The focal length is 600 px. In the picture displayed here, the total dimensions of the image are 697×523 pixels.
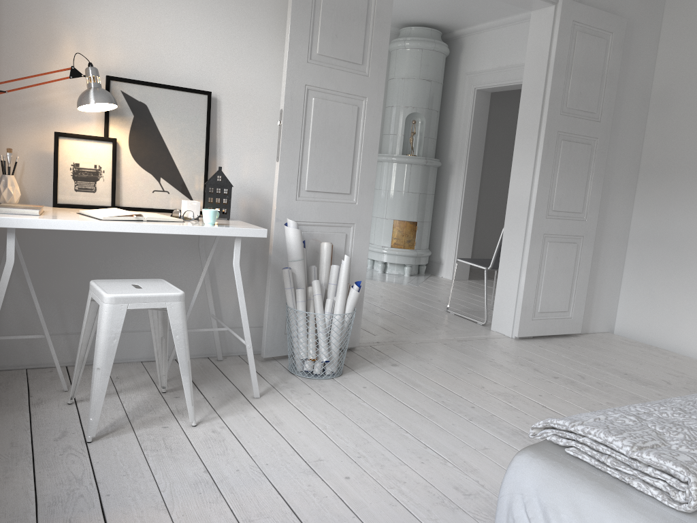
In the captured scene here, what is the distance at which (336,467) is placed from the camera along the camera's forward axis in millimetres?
2162

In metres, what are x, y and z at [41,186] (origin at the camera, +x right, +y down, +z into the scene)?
(-1.40, -0.33, 2.76)

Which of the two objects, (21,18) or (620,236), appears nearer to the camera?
(21,18)

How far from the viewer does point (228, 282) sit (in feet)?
10.7

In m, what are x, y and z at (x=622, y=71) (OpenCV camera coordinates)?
(2.04, -1.40, 4.49)

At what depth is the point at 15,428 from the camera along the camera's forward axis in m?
2.23

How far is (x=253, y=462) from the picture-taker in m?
2.14

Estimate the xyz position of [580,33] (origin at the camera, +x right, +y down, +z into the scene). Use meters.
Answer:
(1.59, -1.55, 4.14)

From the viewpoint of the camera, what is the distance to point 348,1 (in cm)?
324

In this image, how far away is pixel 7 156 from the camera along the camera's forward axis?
2.62m

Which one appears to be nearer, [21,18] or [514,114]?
[21,18]

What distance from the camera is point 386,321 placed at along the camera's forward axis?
14.8 feet

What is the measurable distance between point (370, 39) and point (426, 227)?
12.1 feet

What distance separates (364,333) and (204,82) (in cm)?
195

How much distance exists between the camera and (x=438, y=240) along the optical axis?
23.4ft

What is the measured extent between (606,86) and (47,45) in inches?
142

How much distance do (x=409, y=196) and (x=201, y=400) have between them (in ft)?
14.5

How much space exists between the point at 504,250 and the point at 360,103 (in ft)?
5.62

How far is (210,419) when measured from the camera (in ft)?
8.11

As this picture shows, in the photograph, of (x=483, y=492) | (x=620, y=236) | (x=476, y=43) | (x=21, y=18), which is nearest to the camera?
(x=483, y=492)

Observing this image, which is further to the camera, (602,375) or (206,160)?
(602,375)

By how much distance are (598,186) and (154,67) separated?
3216 mm

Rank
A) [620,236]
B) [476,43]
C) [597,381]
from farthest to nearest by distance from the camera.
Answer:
1. [476,43]
2. [620,236]
3. [597,381]
